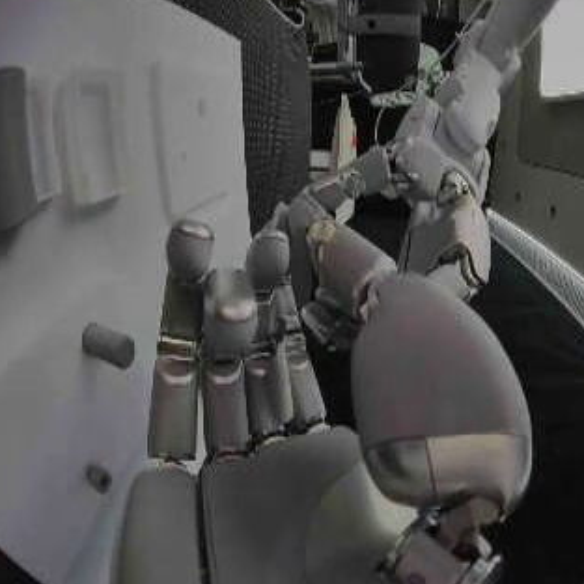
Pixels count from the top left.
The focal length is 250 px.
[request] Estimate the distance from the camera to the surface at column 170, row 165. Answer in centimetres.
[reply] 19.0
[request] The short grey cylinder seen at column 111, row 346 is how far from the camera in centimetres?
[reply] 11.8
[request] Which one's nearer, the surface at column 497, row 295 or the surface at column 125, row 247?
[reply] surface at column 125, row 247
